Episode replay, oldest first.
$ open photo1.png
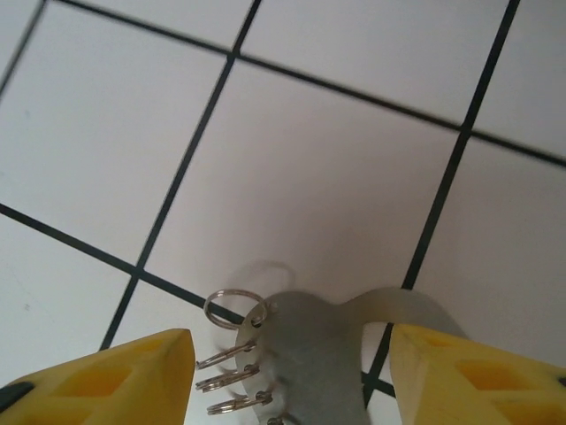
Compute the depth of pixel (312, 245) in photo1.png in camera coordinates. Approximately 0.135 m.
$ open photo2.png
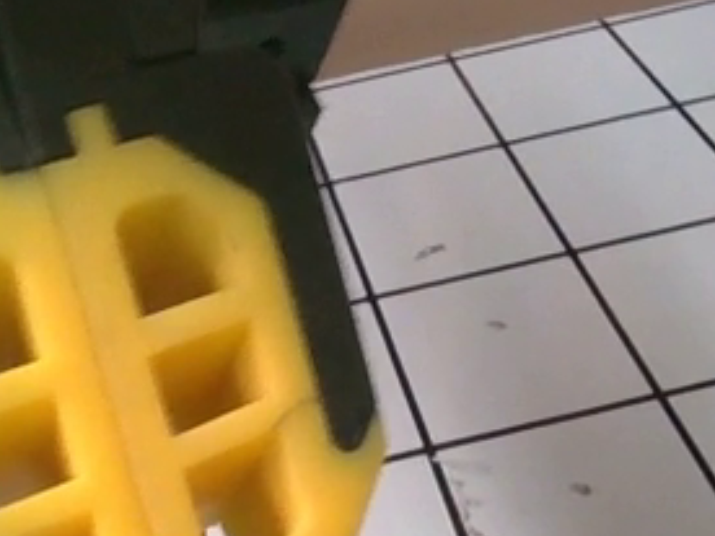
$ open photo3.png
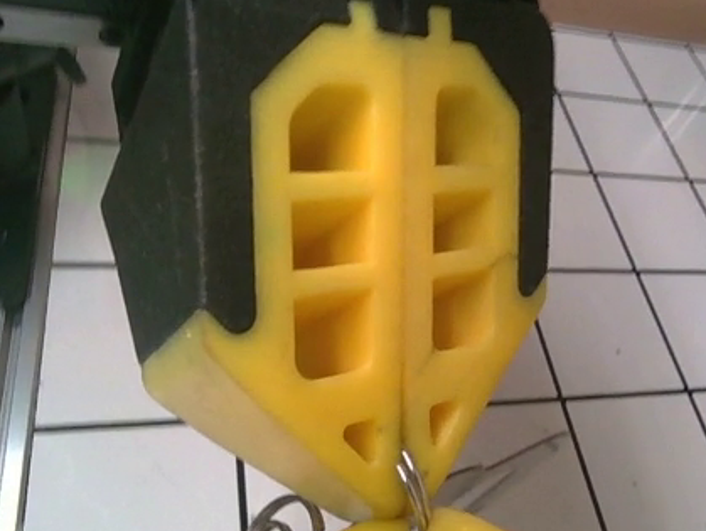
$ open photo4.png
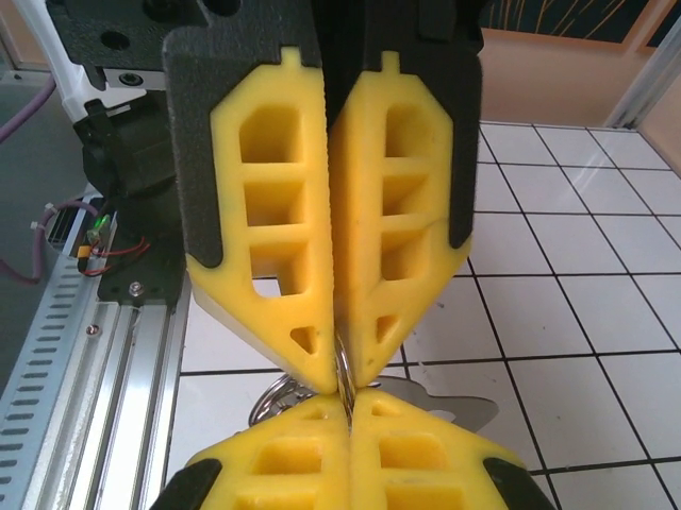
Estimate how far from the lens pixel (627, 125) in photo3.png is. Approximately 0.599 m.
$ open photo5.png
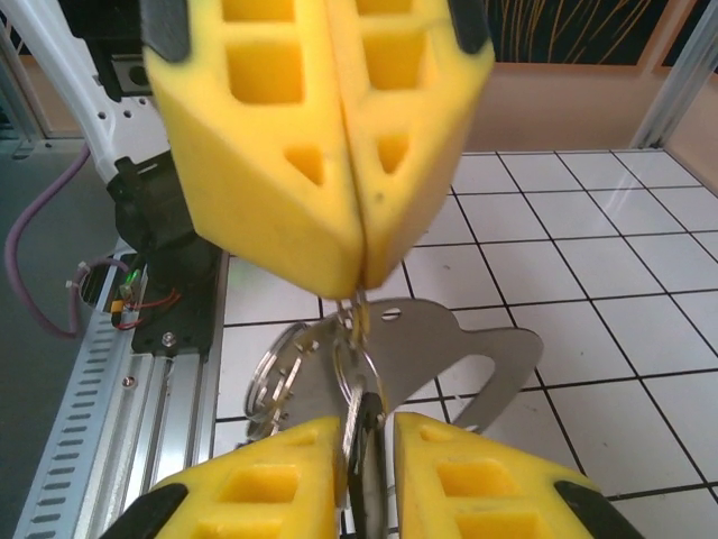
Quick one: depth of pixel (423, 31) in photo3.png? Approximately 0.082 m.
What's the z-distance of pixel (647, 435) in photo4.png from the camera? Approximately 0.373 m.
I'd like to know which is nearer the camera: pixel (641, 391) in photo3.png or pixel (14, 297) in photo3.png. Pixel (14, 297) in photo3.png.
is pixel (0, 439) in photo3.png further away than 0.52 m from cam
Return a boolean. False
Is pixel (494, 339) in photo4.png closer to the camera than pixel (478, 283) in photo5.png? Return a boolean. True
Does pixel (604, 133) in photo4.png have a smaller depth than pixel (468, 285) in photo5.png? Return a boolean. False
